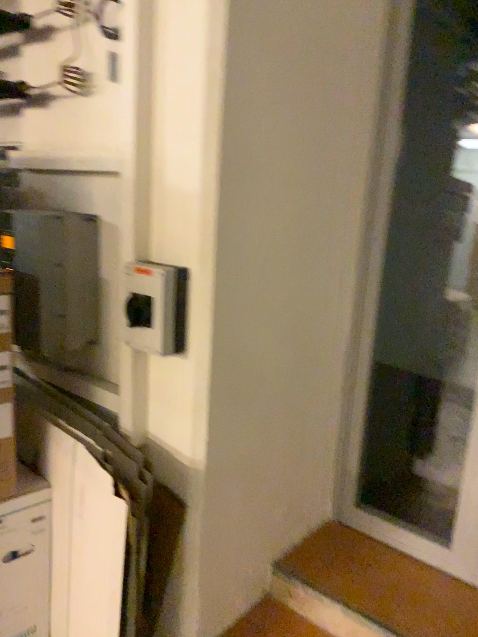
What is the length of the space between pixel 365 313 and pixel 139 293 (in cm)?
88

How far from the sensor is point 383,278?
2924 millimetres

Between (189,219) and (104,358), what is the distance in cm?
58

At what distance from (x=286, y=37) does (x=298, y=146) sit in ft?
0.94

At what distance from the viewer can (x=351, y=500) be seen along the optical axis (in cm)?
219

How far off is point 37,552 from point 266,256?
3.55ft

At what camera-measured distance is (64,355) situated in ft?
5.53

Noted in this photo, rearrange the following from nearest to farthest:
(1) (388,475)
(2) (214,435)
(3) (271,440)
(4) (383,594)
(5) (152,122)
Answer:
(5) (152,122)
(2) (214,435)
(3) (271,440)
(4) (383,594)
(1) (388,475)

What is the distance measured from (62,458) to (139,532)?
356 mm

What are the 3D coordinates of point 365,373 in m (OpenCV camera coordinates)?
(0.50, 0.24, 2.06)

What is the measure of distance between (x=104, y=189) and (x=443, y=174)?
9.91 feet

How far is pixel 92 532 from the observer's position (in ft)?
4.68

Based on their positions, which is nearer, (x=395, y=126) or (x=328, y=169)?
(x=328, y=169)

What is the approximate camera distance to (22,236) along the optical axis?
1620 mm

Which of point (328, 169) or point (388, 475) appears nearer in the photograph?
point (328, 169)

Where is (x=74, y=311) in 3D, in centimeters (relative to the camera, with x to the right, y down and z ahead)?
(-50, 0, 161)

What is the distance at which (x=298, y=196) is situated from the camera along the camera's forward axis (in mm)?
1581

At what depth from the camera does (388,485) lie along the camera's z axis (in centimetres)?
246

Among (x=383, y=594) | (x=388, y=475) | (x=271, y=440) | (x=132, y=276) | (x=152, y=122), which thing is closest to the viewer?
(x=152, y=122)

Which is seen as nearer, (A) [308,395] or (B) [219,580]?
(B) [219,580]

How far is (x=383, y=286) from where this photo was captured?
2.92 meters

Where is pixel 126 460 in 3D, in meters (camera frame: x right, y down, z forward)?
(-0.31, 0.41, 1.47)

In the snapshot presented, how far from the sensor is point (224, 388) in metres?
1.50
